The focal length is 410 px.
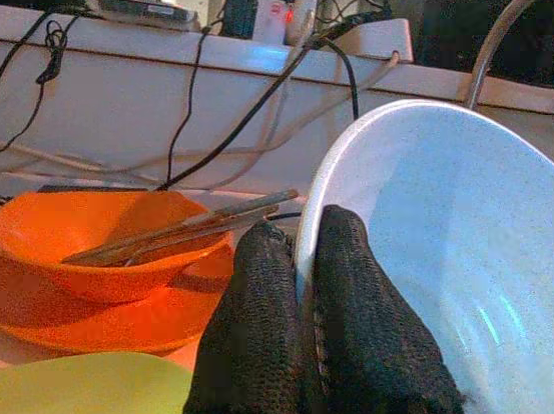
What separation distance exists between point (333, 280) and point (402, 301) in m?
0.013

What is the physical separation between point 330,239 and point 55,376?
23.0 cm

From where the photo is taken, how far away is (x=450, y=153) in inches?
6.20

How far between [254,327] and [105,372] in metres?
0.224

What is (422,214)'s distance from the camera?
168 mm

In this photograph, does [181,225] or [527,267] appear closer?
[527,267]

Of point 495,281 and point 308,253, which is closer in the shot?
point 308,253

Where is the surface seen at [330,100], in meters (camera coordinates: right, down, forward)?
(0.072, -0.145, 0.555)

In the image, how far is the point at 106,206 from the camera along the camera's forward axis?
41.9cm

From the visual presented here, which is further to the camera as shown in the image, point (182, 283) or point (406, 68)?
point (406, 68)

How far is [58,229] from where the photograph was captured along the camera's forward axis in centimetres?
37.5

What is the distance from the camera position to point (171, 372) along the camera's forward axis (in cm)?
24.2

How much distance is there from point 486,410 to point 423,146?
105 millimetres

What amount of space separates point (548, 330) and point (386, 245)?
2.88 inches

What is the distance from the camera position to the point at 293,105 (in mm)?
550

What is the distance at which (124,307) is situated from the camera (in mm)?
332

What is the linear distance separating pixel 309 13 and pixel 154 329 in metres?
0.423

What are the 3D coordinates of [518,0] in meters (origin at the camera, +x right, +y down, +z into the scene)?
(0.274, -0.235, 0.466)

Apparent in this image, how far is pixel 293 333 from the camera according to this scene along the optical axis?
0.061m

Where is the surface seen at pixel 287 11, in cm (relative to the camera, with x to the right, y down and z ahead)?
(1.3, -26.4, 54.9)

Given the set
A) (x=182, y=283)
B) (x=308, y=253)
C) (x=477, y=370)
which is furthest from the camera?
(x=182, y=283)

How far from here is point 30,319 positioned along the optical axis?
292mm

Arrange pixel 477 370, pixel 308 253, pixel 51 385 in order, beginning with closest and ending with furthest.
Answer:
pixel 308 253 < pixel 477 370 < pixel 51 385
